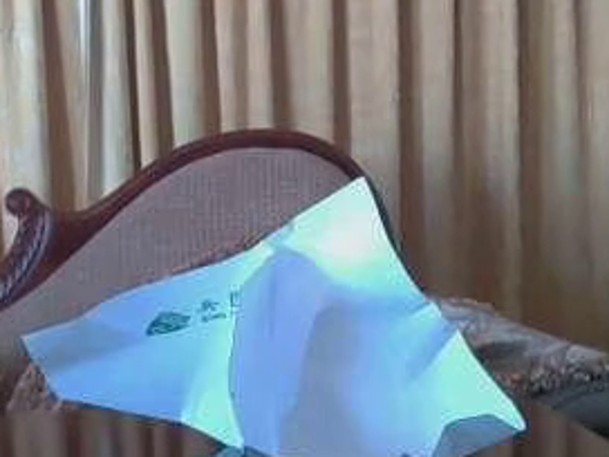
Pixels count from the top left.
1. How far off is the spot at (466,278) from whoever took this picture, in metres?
2.630
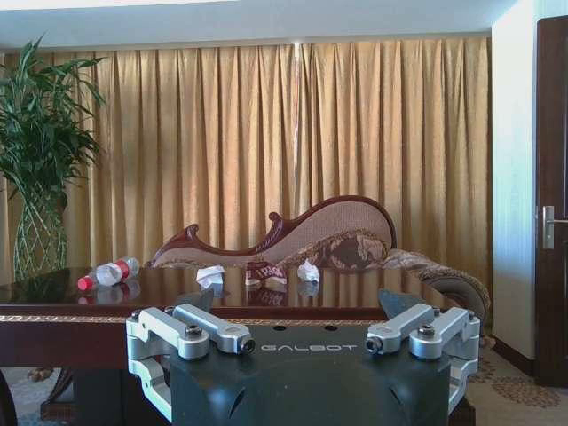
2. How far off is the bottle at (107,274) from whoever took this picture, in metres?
0.937
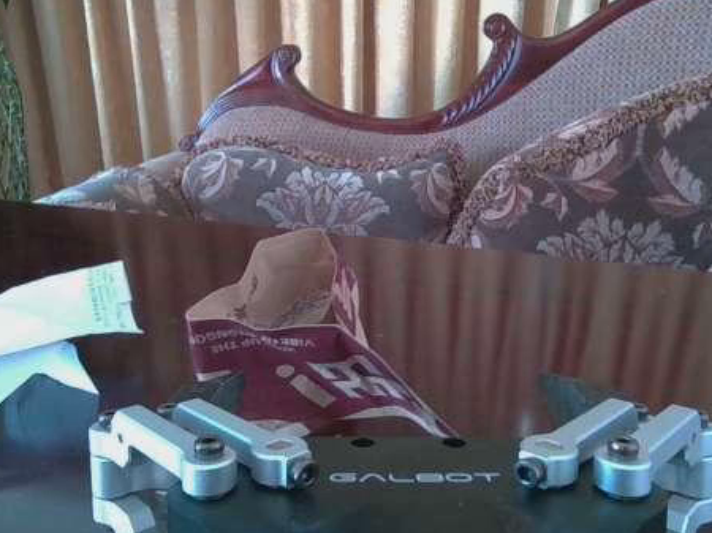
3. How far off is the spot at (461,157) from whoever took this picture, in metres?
1.432
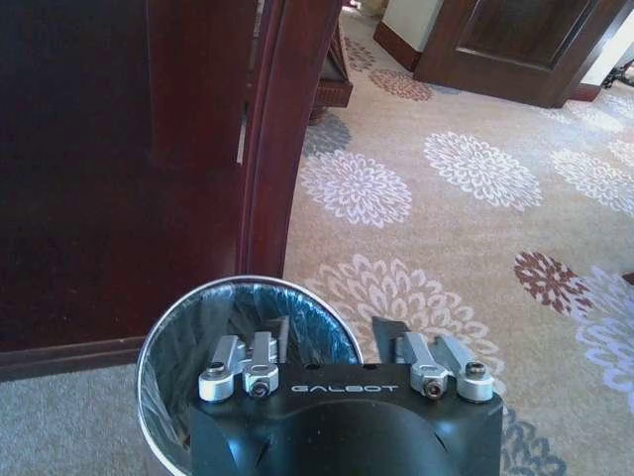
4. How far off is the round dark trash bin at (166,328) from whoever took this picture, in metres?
0.395
